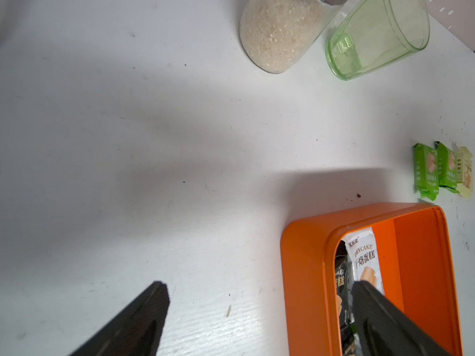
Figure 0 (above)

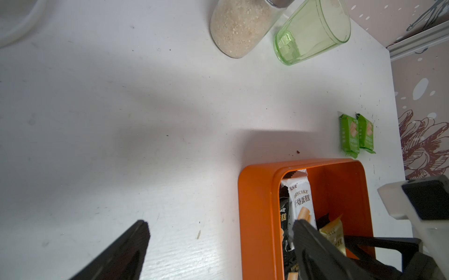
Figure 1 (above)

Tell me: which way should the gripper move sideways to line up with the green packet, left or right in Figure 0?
right
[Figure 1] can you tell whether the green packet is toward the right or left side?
right
